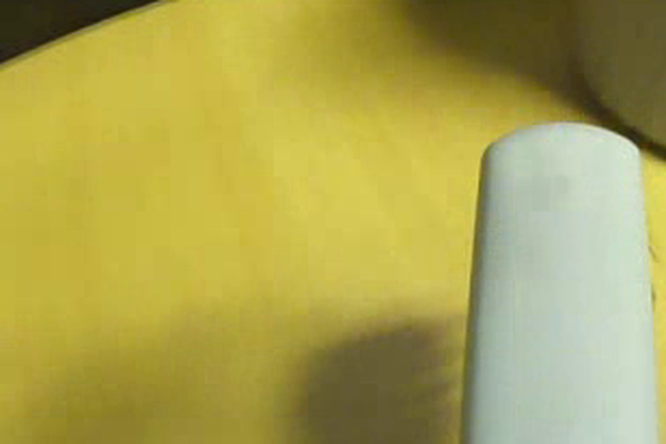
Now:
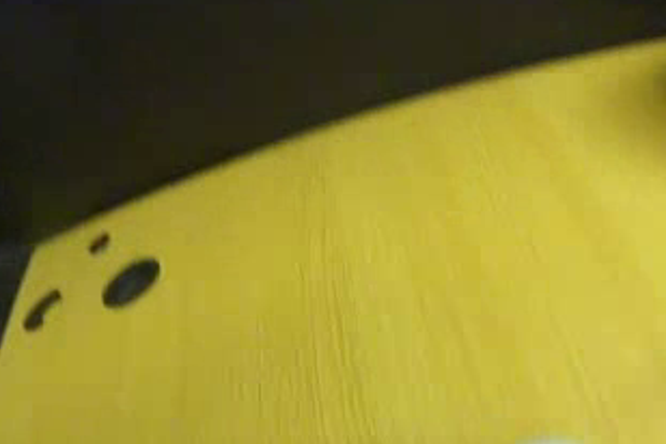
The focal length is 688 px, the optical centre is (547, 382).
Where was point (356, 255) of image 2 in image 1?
out of view
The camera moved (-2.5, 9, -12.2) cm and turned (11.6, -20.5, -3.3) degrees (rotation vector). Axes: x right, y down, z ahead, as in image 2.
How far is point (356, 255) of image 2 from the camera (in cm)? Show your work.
Match in image 1: out of view, so can't triangulate
Estimated depth ≈ 41.6 cm
